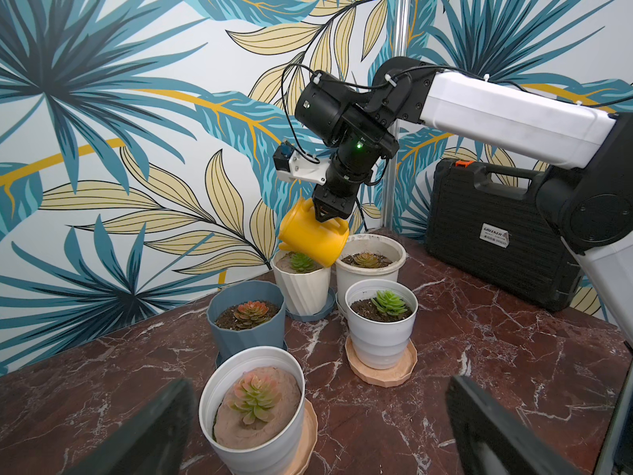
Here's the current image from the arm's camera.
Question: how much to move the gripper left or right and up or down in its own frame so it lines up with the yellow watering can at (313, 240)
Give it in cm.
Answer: left: 1.3 centimeters, down: 15.2 centimeters

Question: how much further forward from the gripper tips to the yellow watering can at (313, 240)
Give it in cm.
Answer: approximately 39.3 centimeters

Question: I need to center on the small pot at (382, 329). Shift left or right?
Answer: right

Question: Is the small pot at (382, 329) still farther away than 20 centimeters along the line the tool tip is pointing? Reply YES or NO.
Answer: YES

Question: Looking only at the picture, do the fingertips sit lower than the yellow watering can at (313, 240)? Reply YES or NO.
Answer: YES

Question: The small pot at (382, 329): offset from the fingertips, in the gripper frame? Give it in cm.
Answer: right: 10.2 centimeters, down: 23.5 centimeters, forward: 26.2 centimeters

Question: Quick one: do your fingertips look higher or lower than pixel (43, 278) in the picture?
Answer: lower

